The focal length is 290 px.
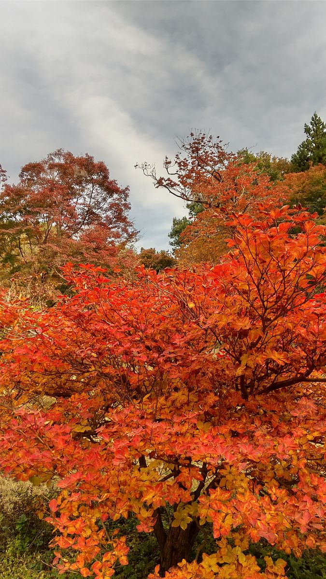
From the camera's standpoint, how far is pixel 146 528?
76.2 inches

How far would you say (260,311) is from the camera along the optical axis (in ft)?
6.65

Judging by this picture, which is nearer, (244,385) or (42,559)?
(244,385)

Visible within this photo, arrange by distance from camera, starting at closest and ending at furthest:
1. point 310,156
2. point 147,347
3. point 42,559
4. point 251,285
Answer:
point 251,285 < point 147,347 < point 42,559 < point 310,156

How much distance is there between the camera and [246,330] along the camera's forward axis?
2121 millimetres

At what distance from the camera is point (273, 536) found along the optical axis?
1.45 m

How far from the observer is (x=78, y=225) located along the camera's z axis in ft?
51.8

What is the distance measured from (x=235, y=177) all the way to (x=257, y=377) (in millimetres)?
12436

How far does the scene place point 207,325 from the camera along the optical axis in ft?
5.75

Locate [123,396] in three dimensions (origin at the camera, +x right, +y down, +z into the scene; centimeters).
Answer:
(-32, 89, 241)

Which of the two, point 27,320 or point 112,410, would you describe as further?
point 27,320

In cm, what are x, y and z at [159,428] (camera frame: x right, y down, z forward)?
(-2, 89, 186)

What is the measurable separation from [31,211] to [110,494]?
1446cm

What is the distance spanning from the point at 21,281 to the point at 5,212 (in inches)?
171

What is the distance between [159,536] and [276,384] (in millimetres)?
2038

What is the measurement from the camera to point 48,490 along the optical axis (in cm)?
429

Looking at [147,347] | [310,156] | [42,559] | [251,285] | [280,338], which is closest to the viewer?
[251,285]

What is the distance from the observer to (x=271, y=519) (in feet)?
5.38

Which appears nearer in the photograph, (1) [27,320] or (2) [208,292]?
(2) [208,292]

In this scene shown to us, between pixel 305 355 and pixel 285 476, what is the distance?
2.89ft

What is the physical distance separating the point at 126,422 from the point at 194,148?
12901 mm

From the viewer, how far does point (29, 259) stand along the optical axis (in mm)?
12820

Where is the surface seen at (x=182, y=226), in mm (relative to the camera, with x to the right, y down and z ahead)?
(2059, -6770, 31000)
